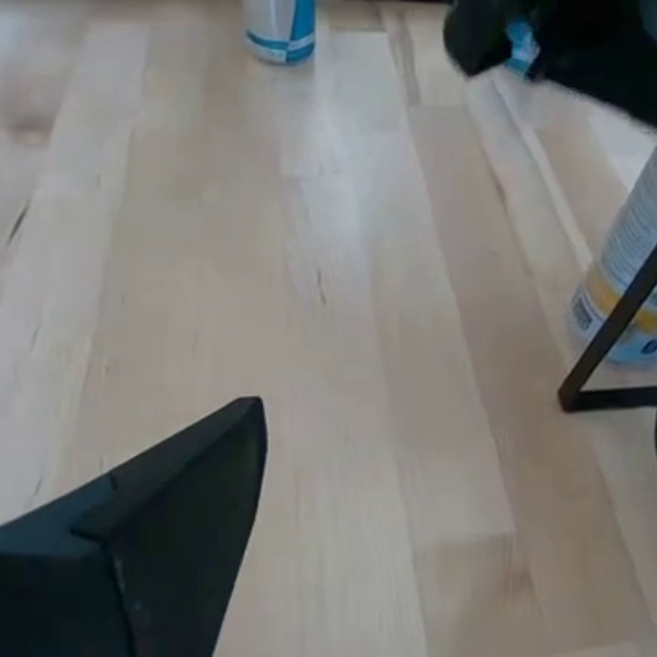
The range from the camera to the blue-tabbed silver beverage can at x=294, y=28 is 431 millimetres.
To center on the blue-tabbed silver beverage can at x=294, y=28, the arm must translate left.
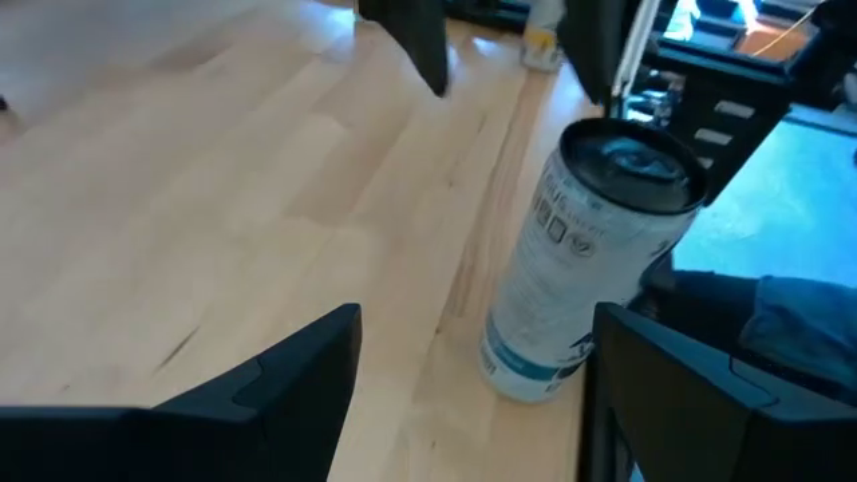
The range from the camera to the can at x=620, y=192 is 158 millimetres.
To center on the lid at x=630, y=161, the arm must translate right.
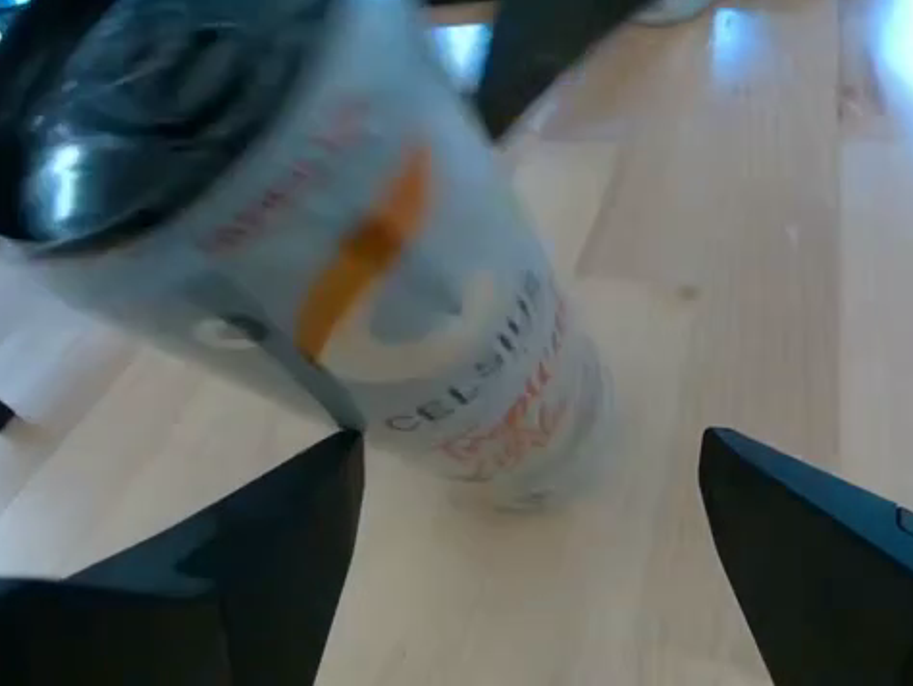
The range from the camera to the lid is 76 millimetres.
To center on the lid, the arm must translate left.
